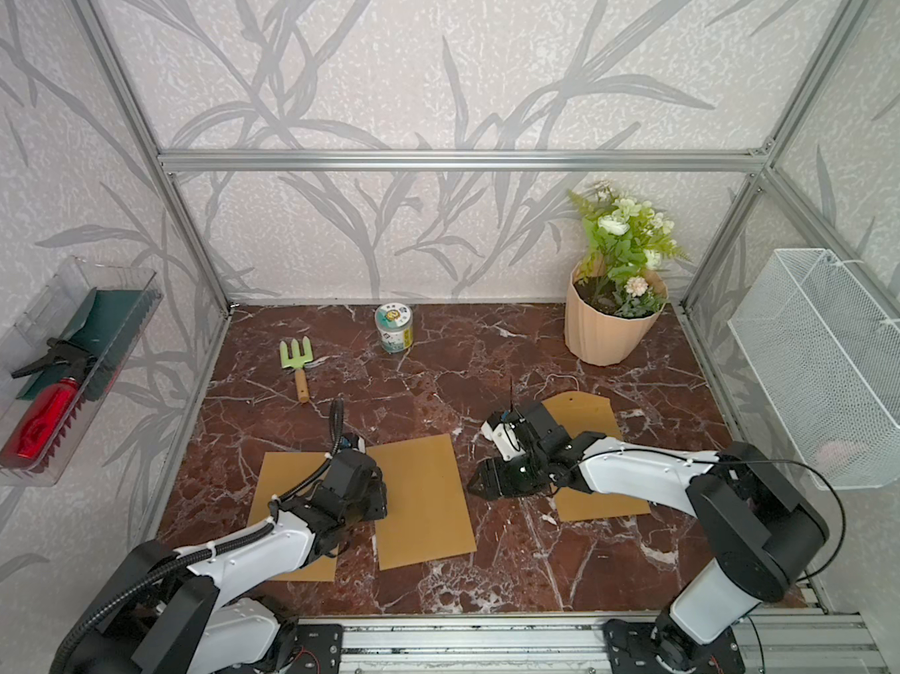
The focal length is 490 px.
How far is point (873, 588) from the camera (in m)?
0.759
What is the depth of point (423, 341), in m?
1.157
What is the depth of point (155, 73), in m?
0.847
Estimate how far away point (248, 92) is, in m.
0.877
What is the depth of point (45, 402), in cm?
61.7
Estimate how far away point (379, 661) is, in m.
0.743
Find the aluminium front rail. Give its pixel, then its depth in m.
(783, 654), 0.755 m
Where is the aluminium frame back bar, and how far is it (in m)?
(755, 160), 0.953 m
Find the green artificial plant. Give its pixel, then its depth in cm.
(629, 244), 92.8 cm
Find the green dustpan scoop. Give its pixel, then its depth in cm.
(110, 315), 76.3 cm
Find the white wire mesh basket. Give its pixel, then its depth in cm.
(869, 413), 62.2 cm
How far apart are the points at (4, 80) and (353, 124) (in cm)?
50.2
